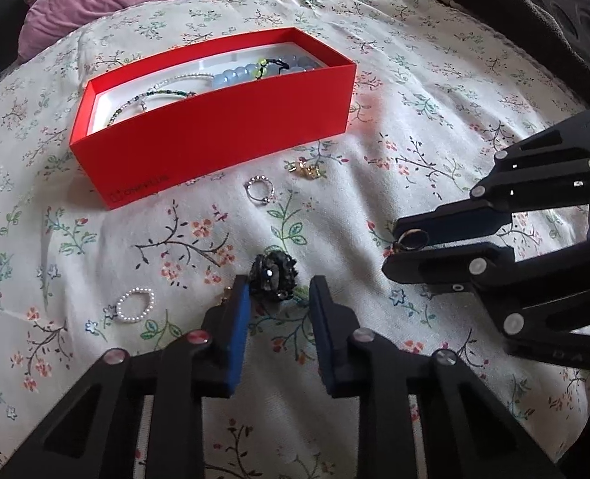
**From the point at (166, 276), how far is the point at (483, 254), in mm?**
144 millimeters

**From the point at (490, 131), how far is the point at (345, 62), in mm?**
163 millimeters

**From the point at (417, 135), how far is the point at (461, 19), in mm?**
387 millimeters

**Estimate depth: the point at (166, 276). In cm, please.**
13.2 centimeters

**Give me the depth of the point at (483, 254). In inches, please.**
3.5 inches

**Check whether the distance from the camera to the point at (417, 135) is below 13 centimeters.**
no

